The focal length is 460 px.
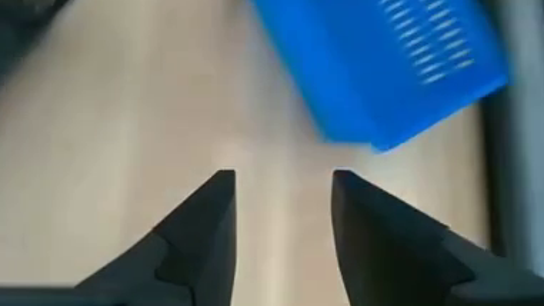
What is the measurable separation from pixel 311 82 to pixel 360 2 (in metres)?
0.095

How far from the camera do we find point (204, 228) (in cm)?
7.9

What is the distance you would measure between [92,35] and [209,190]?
0.184 metres

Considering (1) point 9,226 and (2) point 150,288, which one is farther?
(1) point 9,226

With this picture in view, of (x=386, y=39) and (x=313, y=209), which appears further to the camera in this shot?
(x=386, y=39)

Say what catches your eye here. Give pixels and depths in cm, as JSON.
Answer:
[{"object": "blue basket", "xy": [377, 5], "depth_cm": 32.3}]

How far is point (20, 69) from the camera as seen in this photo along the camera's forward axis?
223 mm

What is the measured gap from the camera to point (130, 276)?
0.201 feet

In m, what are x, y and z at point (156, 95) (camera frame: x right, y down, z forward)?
(-0.065, -0.032, 0.251)

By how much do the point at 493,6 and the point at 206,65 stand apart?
0.765 feet

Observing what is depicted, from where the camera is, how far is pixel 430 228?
0.262 ft

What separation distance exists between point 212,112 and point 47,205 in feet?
0.329

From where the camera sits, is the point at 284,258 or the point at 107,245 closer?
the point at 107,245

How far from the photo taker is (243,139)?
0.268 meters

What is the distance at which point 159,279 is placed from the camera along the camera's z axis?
61 mm

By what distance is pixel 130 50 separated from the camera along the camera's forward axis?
0.250m

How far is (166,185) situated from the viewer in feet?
0.799

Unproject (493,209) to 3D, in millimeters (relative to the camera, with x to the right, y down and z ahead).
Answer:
(151, 38, 334)
